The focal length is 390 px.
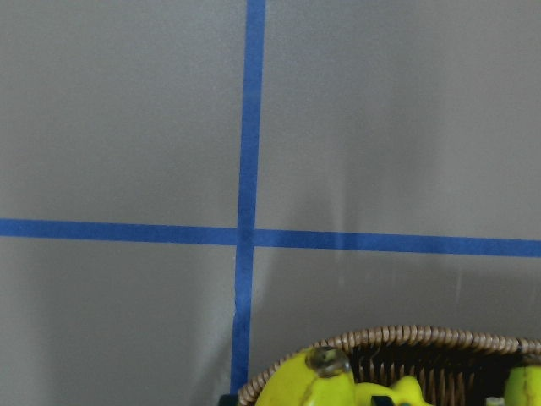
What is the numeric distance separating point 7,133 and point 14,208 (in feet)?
0.137

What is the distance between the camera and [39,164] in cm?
21.5

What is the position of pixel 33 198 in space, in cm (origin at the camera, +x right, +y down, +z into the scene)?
(-13.2, -0.2, 21.7)

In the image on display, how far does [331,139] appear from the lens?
215 millimetres

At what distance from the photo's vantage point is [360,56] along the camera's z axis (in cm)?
21.1

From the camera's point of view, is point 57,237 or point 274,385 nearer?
point 274,385

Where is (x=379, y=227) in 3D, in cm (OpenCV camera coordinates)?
(6.1, 1.5, 22.0)

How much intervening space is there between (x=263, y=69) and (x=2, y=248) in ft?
0.580

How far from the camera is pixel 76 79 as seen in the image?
211 millimetres

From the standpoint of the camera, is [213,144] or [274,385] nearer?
[274,385]

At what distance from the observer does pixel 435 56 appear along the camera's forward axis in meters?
0.212

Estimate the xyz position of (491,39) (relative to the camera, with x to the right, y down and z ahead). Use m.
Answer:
(0.120, -0.088, 0.211)

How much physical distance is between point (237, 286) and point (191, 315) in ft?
0.103

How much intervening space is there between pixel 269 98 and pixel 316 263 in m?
0.096

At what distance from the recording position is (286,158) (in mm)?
216

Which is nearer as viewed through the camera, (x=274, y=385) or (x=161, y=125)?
(x=274, y=385)

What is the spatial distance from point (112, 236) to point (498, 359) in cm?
21.2

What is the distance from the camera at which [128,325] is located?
0.224 m

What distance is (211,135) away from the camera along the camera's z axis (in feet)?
0.704

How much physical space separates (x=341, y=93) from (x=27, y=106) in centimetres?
17.1

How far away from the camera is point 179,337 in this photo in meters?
0.225
